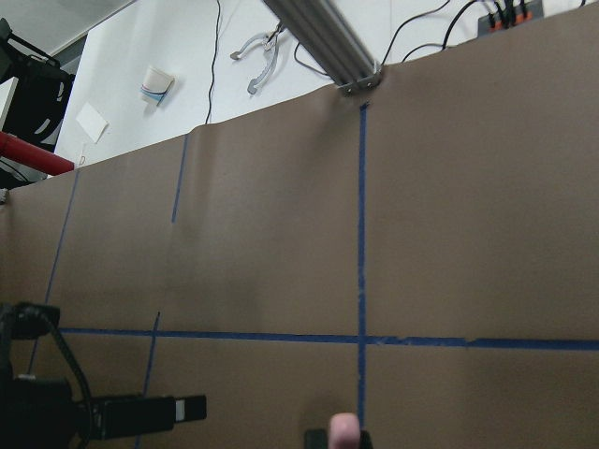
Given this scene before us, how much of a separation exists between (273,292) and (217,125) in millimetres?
371

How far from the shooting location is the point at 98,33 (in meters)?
1.56

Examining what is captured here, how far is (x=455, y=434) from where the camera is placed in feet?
1.50

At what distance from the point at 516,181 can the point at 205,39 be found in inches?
36.80

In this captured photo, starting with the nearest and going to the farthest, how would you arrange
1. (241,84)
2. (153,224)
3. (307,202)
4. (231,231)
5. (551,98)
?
(551,98) → (307,202) → (231,231) → (153,224) → (241,84)

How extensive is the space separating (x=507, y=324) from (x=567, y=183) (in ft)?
0.55

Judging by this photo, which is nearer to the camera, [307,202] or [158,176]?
[307,202]

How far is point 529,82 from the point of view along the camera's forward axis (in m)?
0.53

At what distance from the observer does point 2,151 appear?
1.18 m

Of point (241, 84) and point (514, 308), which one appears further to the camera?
point (241, 84)

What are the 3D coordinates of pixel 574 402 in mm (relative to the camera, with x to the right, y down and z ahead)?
(260, 171, 409)

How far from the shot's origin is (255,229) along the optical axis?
702mm

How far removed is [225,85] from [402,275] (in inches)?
28.00

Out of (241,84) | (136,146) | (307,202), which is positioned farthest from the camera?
(136,146)

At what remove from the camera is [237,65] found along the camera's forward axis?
103.9cm

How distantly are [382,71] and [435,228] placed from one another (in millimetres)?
264

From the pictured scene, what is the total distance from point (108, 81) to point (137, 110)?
260mm

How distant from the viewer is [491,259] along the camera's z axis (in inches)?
19.27

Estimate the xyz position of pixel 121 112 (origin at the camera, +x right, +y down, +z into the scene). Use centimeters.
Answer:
(-53.2, -32.8, 128.3)

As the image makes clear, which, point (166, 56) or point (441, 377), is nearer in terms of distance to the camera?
point (441, 377)

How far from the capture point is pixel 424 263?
53.1 cm

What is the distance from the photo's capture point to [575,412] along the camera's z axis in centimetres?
40.6

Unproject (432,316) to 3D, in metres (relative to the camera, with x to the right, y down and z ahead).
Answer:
(0.154, 0.110, 0.506)
